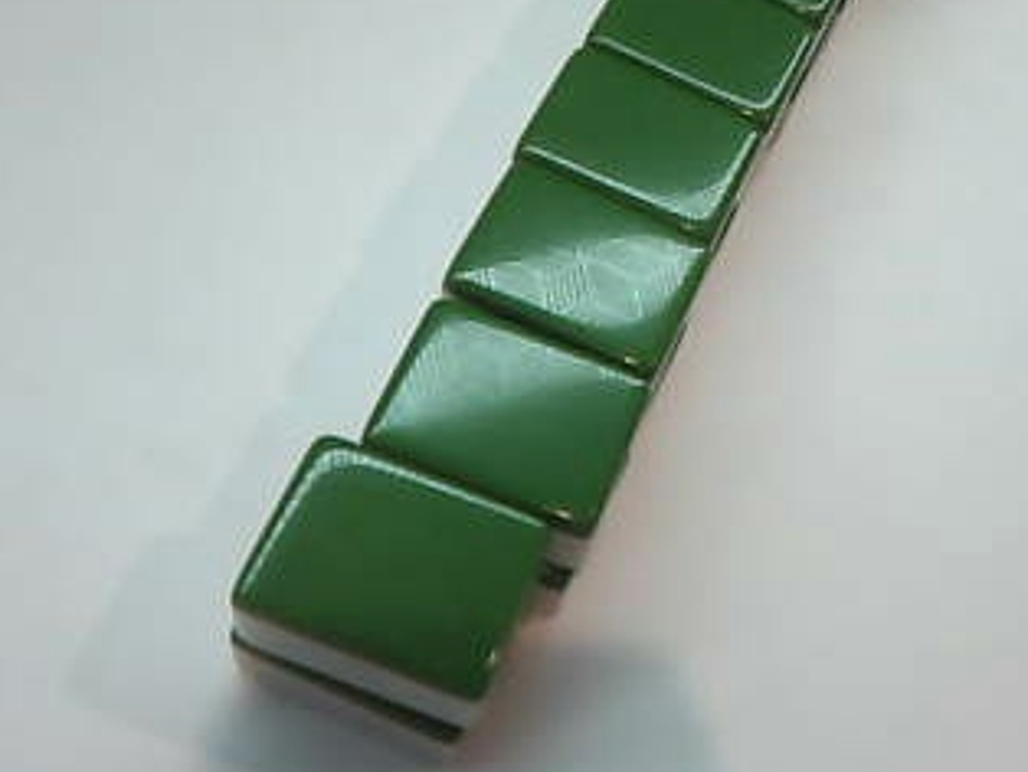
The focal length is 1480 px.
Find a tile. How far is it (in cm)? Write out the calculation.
Position in the image: (492, 407)
Edge pixels: (399, 369), (622, 461)
Span in the image = sqrt((622 - 399)**2 + (461 - 369)**2) = 241 px
Physical span ~ 4.3 cm
Depth = focal length * physical span / span in the image = 1480 * 4.3 / 241 = 26.4 cm
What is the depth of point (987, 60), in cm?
39.4
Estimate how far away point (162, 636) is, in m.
0.275
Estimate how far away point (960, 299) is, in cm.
35.2
